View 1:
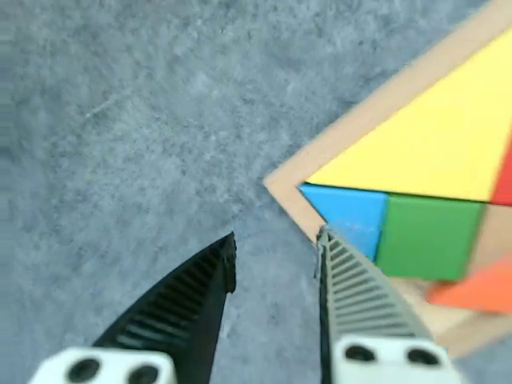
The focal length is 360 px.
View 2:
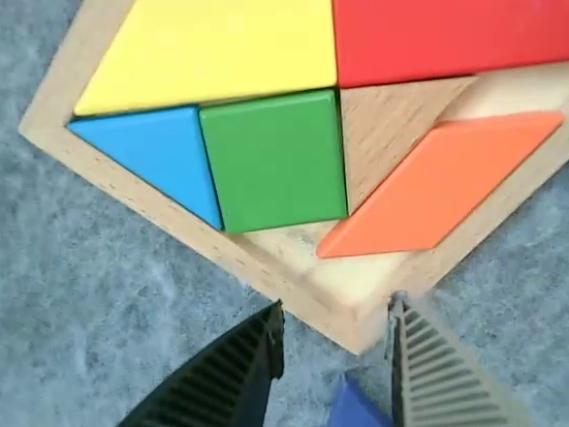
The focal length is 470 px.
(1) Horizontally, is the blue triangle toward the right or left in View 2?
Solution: Left.
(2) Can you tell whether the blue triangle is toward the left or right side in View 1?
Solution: Right.
